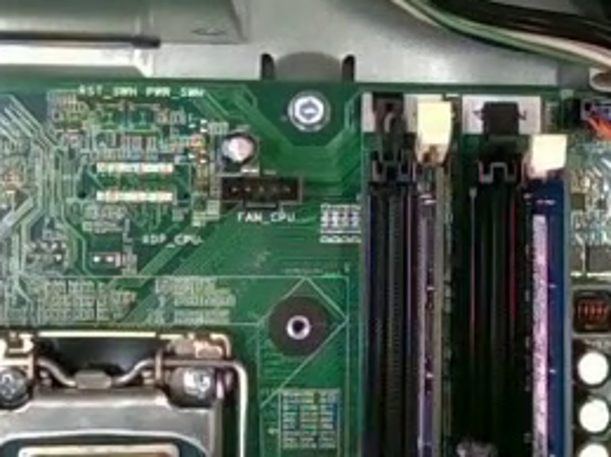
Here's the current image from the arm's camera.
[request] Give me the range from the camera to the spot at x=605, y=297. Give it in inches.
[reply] 7.3 inches or so.
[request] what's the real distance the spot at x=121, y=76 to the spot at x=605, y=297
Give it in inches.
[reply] It's about 4.2 inches.
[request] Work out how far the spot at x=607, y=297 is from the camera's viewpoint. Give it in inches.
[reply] About 7.3 inches from the camera.
